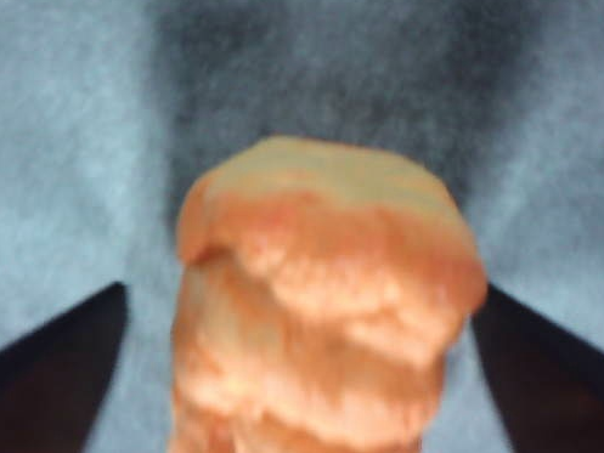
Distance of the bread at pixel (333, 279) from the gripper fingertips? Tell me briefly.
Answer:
The bread at pixel (333, 279) is 34 millimetres away.
